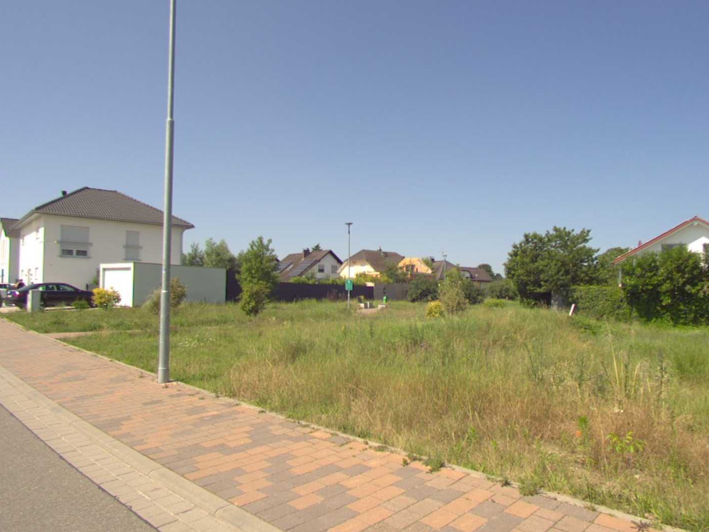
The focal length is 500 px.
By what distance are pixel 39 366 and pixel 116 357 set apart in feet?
4.02

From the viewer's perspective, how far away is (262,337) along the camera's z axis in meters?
12.7

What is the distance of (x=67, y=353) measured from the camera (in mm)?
10432

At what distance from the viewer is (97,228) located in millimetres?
34123

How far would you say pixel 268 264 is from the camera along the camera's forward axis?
30.2 meters

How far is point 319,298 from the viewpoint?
43.7 meters

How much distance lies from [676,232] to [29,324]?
49004mm

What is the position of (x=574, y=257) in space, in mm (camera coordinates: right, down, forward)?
(16423, -612, 37244)

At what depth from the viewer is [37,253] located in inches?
1307

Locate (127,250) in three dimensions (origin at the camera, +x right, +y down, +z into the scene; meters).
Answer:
(-15.91, -1.06, 35.42)

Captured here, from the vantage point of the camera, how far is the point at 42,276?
31993 mm

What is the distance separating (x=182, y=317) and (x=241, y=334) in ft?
26.4

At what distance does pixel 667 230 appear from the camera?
45.1 metres

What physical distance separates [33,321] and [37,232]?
19.4 meters

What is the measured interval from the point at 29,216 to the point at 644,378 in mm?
35254

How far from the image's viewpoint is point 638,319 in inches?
1343

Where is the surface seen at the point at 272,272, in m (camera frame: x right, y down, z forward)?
(-5.10, 0.41, 31.22)

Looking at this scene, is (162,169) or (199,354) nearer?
(162,169)

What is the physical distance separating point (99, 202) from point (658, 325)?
40.0 m

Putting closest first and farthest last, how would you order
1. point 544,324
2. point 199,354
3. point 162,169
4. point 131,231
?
1. point 162,169
2. point 199,354
3. point 544,324
4. point 131,231

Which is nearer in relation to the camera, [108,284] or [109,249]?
[108,284]

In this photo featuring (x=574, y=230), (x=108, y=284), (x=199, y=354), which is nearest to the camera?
(x=199, y=354)
